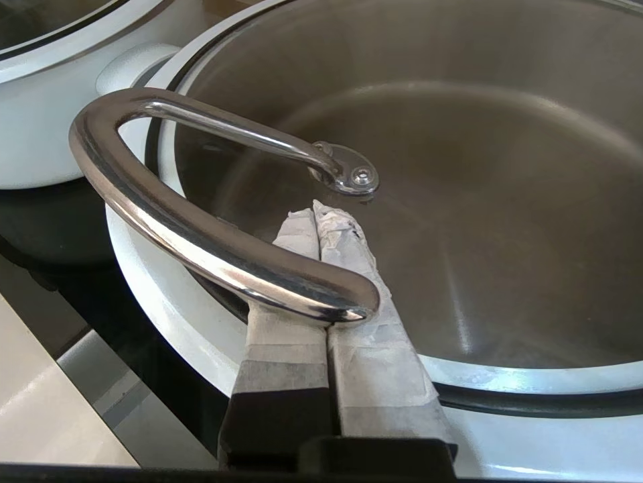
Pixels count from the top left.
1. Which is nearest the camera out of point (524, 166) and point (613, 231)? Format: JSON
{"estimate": "point (613, 231)"}
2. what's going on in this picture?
a gripper with taped fingers is at the metal handle of a glass lid on a white pot, with another white pot beside it.
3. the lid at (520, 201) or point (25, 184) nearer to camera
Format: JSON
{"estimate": "lid at (520, 201)"}
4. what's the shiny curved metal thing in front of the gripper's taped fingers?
a metal lid handle
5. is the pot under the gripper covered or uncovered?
it's covered with a see-through lid.
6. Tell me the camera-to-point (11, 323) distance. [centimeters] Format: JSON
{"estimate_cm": 28.3}
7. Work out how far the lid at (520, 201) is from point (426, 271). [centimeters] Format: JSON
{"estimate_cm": 8.4}
